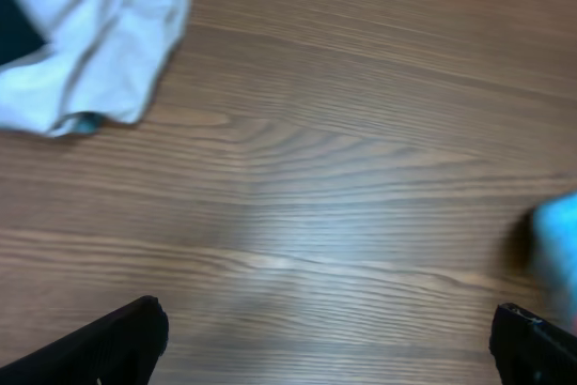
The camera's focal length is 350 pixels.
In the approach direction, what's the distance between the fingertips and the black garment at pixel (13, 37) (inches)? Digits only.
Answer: 6.0
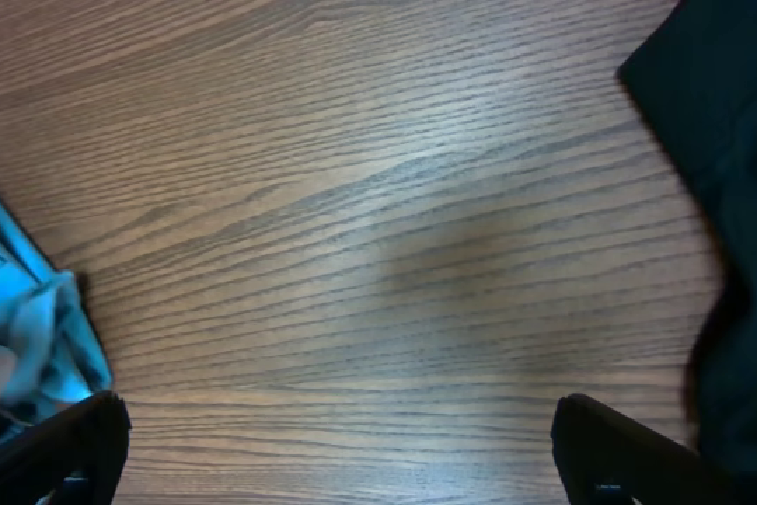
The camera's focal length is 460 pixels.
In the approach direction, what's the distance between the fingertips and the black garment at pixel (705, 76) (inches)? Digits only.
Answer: 5.5
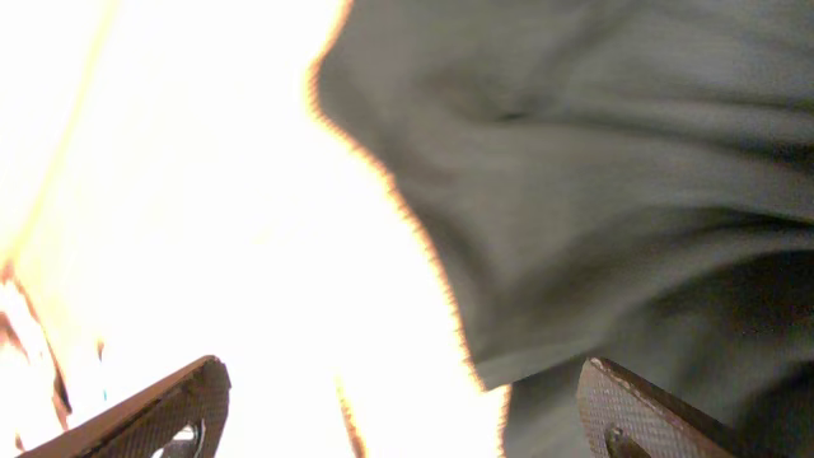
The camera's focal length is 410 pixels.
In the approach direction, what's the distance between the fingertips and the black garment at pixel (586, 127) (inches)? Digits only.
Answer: 4.4
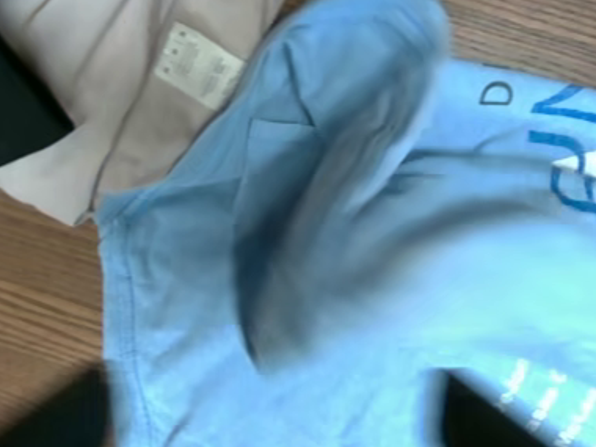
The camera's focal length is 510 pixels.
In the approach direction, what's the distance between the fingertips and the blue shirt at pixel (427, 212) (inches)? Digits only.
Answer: 6.5
